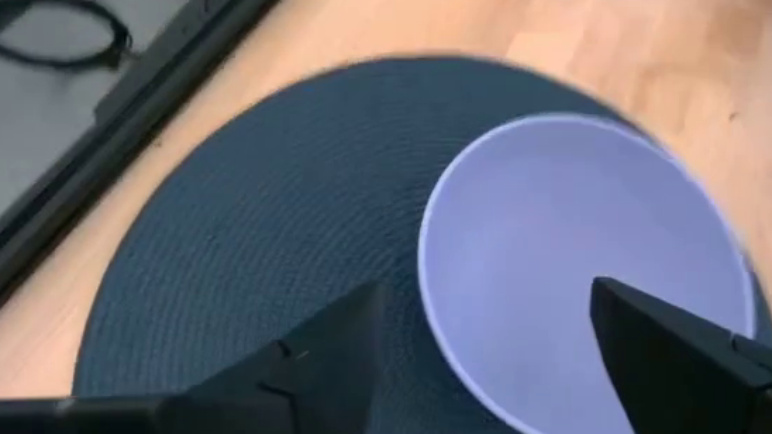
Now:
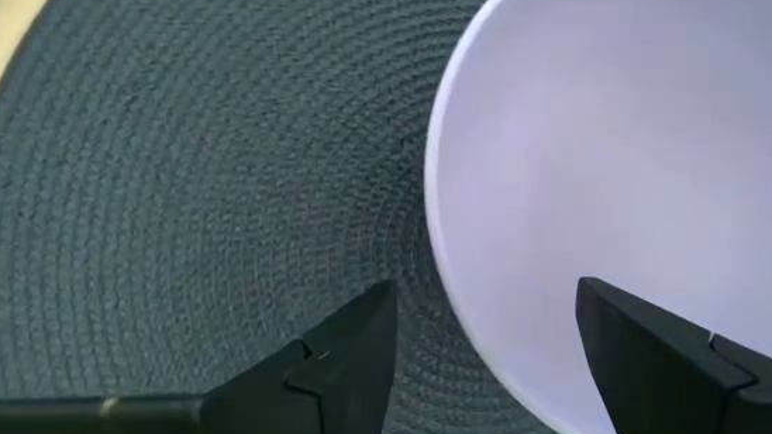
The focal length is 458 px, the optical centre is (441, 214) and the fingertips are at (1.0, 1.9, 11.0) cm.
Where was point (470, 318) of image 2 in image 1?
[466, 370]
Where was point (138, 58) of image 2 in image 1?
[219, 211]
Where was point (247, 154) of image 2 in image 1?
[290, 272]
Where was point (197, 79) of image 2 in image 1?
[258, 224]
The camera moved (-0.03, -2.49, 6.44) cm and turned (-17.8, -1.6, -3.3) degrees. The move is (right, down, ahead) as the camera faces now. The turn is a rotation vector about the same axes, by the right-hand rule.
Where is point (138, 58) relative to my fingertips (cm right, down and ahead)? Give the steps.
In image 1: (219, 211)
Lens distortion: small
With the camera's turn undone = (219, 211) rotated by (17.8, 1.6, 3.3) degrees = (227, 51)
Disparity in x = 227 − 138 = 89 px
Pixels from centre = 227 − 441 = -214 px
Depth = (focal length × move right − pixels from centre × move ahead) ÷ disparity = (458 × (-0.03) − (-214) × 6.44) ÷ 89 = (-13.74 − (-1378.16)) ÷ 89 = 1364.42 ÷ 89 = 15.3 cm
Right of the camera = (x − centre x) × depth ÷ focal length = (138 − 441) × 15.3 ÷ 458 = -10.1 cm
Down from the camera = (y − centre y) × depth ÷ focal length = (58 − 214) × 15.3 ÷ 458 = -5.2 cm
Offset = (right, down, depth) − fingertips = (-10.1, -5.2, 15.3) − (1.0, 1.9, 11.0) = (-11.1, -7.1, 4.3) cm
Between the fingers? no
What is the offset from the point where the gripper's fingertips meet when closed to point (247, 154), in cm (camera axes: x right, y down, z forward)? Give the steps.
In image 1: (290, 272)
Lens distortion: small
With the camera's turn undone = (290, 272) rotated by (17.8, 1.6, 3.3) degrees = (303, 120)
Disparity in x = 303 − 247 = 56 px
Pixels from centre = 303 − 441 = -138 px
Depth = (focal length × move right − pixels from centre × move ahead) ÷ disparity = (458 × (-0.03) − (-138) × 6.44) ÷ 56 = (-13.74 − (-888.72)) ÷ 56 = 874.98 ÷ 56 = 15.6 cm
Right of the camera = (x − centre x) × depth ÷ focal length = (247 − 441) × 15.6 ÷ 458 = -6.6 cm
Down from the camera = (y − centre y) × depth ÷ focal length = (154 − 214) × 15.6 ÷ 458 = -2.0 cm
Offset = (right, down, depth) − fingertips = (-6.6, -2.0, 15.6) − (1.0, 1.9, 11.0) = (-7.6, -3.9, 4.6) cm
Between the fingers? no
